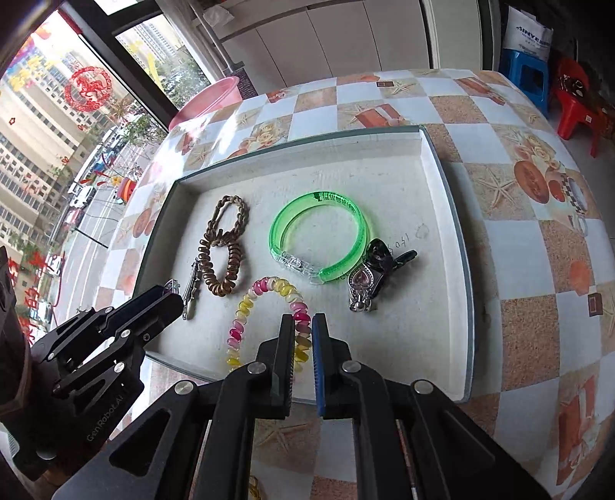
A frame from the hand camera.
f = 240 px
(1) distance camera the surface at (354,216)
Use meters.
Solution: Depth: 0.180 m.
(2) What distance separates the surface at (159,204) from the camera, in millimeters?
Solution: The surface at (159,204) sits about 309 mm away.
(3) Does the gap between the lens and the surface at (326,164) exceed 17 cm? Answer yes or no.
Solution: Yes.
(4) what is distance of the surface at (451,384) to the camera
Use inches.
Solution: Around 4.4 in.
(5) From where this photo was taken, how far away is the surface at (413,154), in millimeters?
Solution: The depth is 189 mm.
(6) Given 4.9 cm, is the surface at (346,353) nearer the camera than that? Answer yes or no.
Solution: No.
